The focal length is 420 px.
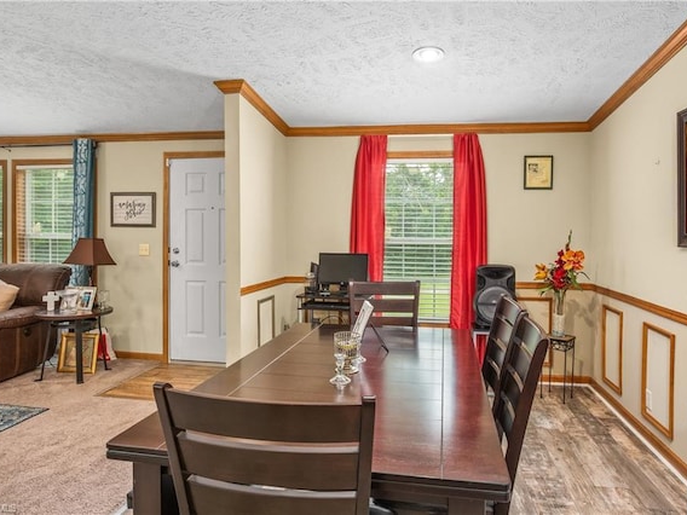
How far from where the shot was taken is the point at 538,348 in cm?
117

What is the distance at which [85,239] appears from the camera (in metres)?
4.30

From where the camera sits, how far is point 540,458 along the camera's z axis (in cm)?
258

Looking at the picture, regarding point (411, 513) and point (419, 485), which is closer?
point (419, 485)

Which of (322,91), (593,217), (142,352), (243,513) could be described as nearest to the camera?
(243,513)

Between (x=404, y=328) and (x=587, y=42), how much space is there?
199 cm

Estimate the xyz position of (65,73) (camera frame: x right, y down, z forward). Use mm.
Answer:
(-1994, -1326, 3090)

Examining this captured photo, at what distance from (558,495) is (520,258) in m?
2.36

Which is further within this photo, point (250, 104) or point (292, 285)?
point (292, 285)

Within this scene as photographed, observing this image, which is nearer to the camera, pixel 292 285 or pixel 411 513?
pixel 411 513

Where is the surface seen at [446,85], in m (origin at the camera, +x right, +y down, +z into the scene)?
(0.77, -1.28, 3.14)

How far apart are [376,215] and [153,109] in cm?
230

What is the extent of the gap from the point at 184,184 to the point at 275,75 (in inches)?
82.9

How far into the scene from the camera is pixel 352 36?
95.6 inches

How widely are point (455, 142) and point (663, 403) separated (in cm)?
272

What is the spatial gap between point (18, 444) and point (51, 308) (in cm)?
160

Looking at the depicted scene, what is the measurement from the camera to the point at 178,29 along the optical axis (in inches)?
94.3

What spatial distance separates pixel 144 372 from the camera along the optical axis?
14.0 feet

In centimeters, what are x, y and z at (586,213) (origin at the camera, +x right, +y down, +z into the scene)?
(232, -42, 401)

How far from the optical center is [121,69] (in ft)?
9.85

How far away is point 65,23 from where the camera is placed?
7.77 feet

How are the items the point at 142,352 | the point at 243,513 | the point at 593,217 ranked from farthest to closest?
the point at 142,352 > the point at 593,217 > the point at 243,513

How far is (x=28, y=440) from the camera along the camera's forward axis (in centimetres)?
282
